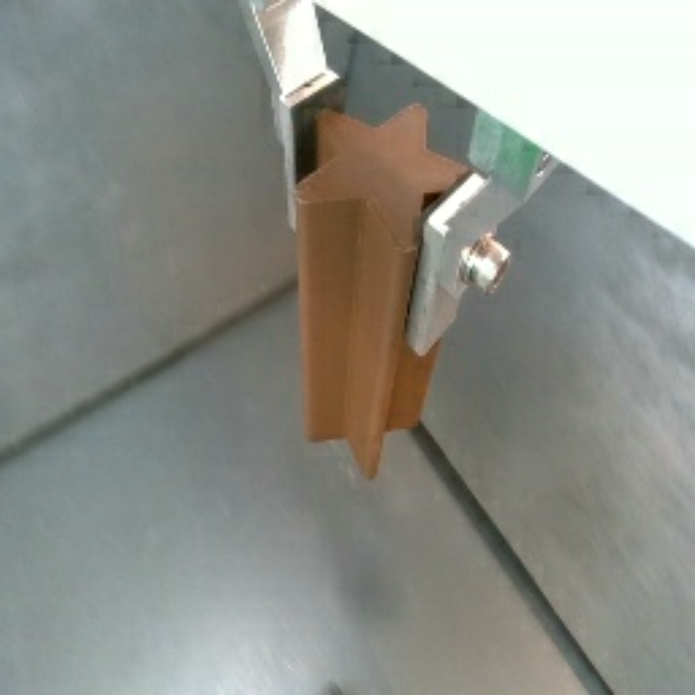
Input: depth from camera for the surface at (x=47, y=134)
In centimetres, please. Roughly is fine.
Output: 27 cm
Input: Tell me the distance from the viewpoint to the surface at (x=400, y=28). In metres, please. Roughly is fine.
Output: 0.09 m
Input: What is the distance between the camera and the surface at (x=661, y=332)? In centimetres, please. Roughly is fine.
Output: 22 cm
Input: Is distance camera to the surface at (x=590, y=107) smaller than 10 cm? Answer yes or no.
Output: Yes
